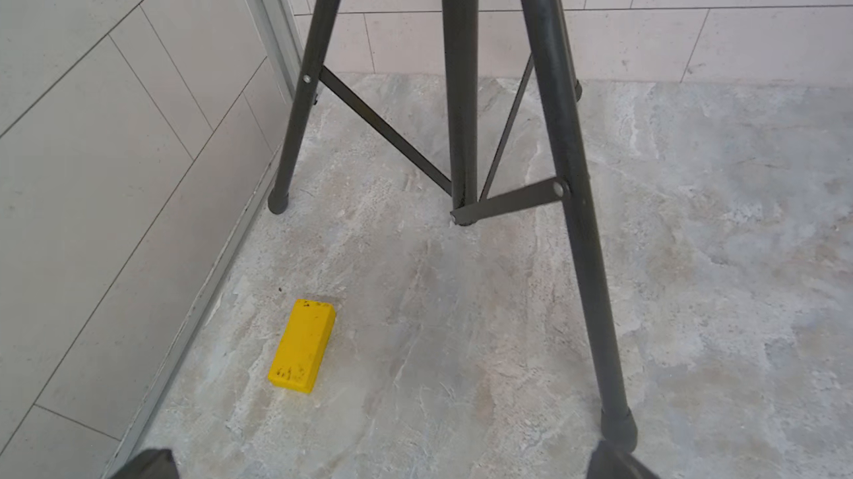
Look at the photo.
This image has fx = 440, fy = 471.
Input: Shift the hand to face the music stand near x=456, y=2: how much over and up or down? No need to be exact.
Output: Right by 4 cm, up by 7 cm.
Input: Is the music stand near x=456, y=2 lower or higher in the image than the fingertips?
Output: Higher.
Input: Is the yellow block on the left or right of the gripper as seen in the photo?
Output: Left.
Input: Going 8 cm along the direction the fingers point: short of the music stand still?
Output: Yes.
